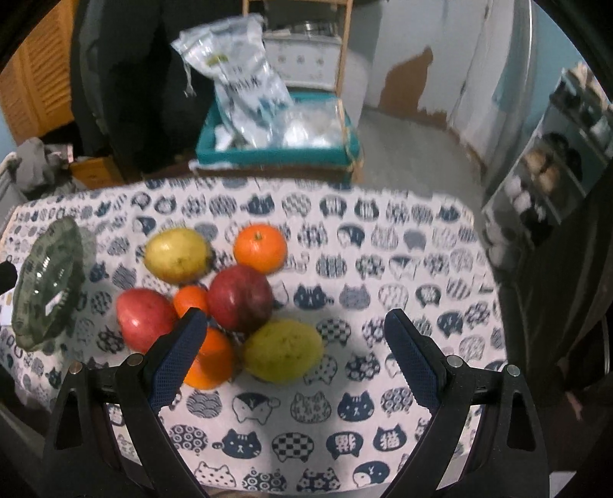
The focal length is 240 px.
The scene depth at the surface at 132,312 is 0.181m.
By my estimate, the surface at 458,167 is 1.106m from the camera.
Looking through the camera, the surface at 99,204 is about 0.324m away.
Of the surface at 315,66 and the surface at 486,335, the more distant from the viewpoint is the surface at 315,66.
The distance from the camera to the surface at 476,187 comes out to 1.025m.
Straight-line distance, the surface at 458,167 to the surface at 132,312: 1.550m.
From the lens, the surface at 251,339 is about 0.204m away.
